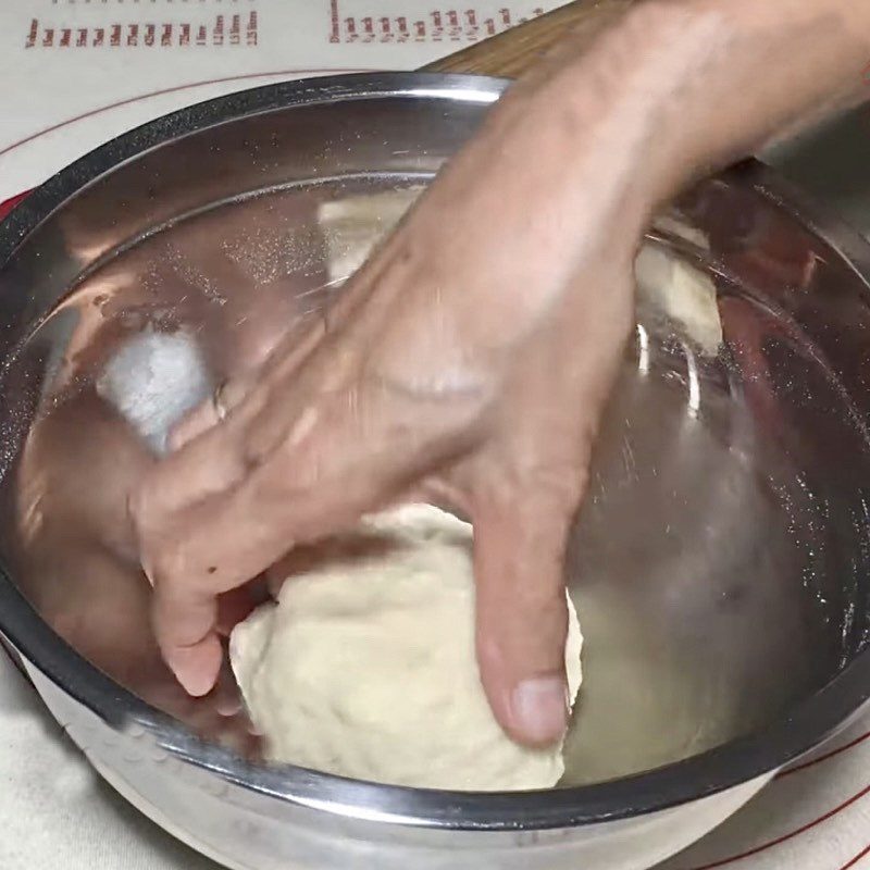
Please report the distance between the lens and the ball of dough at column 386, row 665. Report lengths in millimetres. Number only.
571

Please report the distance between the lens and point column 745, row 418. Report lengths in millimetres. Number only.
631

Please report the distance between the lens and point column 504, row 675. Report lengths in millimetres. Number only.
522

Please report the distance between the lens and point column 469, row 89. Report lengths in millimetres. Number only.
615

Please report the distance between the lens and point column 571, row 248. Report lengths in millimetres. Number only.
485

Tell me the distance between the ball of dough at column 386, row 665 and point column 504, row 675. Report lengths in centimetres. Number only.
6.0

